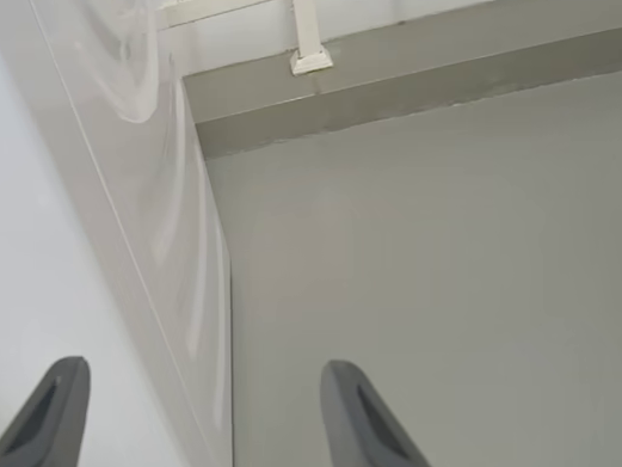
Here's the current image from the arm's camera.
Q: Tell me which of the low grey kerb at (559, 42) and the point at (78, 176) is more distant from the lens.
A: The low grey kerb at (559, 42).
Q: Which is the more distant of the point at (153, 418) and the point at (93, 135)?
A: The point at (153, 418).
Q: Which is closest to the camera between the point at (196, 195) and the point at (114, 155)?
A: The point at (114, 155).
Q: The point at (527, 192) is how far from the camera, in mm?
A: 788mm.
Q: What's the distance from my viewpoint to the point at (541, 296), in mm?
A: 633mm.
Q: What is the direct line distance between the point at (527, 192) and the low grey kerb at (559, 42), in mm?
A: 325mm.
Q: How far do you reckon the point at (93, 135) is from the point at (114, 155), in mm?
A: 32mm.
